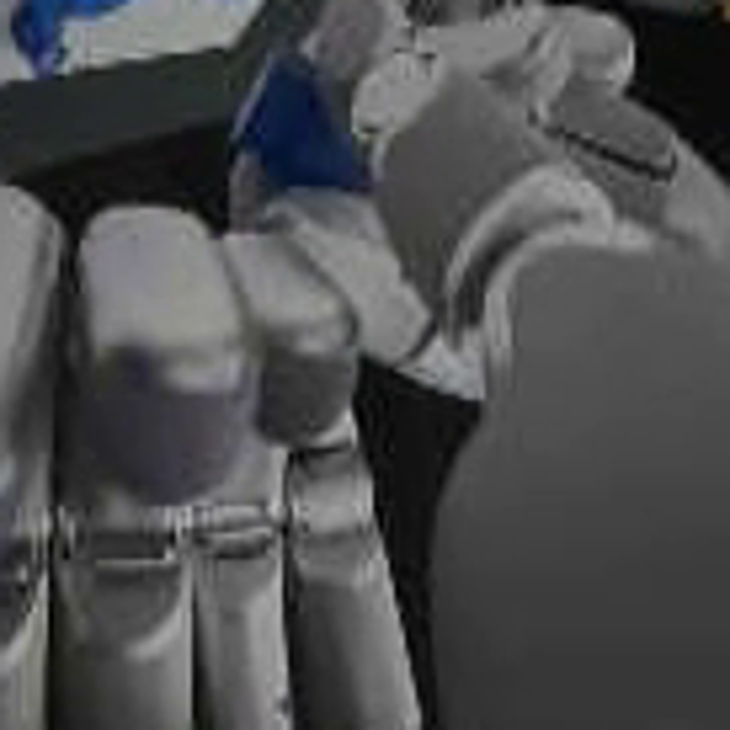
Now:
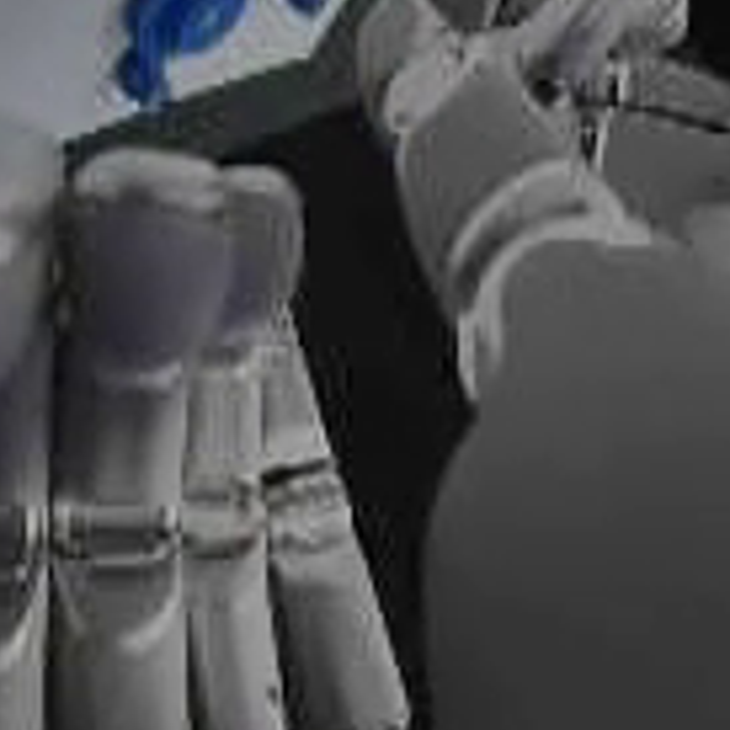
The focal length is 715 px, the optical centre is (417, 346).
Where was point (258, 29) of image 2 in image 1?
[167, 4]
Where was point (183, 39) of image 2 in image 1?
[81, 1]
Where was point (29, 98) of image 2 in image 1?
out of view
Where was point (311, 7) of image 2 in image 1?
out of view
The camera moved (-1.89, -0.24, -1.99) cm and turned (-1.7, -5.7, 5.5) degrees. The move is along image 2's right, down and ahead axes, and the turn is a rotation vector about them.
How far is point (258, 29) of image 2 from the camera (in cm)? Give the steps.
Same point in image 1: (167, 4)
Lens distortion: too large to triangulate
Estimated depth: about 34.9 cm
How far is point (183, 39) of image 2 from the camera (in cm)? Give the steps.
Same point in image 1: (81, 1)
Lens distortion: too large to triangulate
Estimated depth: about 26.1 cm
